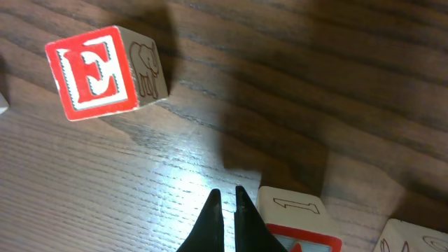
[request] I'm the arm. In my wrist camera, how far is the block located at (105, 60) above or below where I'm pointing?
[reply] 2.3 inches up.
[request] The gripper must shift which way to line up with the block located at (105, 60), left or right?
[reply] I'm going with left.
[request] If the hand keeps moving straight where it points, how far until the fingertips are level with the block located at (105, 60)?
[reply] Roughly 0.3 inches ahead of the tips.
